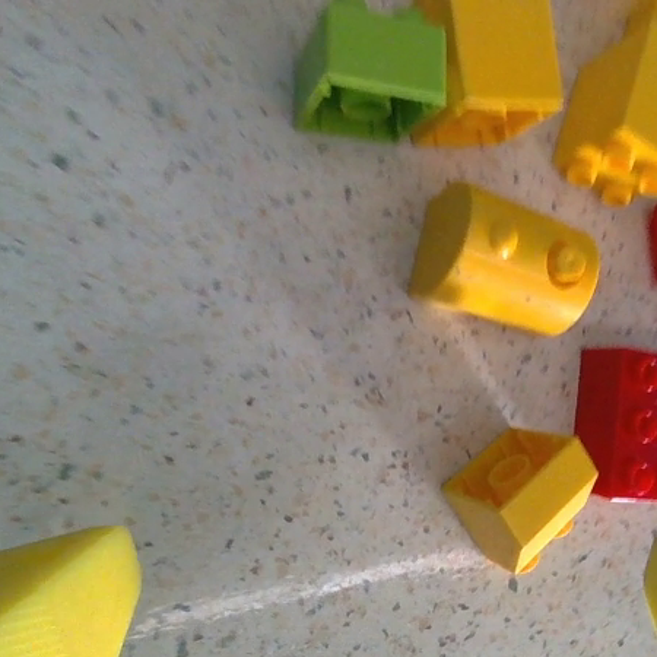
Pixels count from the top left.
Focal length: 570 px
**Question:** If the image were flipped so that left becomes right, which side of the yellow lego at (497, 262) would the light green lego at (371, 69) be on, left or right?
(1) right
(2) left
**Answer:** (1) right

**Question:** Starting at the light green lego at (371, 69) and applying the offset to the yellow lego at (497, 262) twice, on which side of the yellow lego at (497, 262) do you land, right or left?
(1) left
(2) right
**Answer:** (2) right

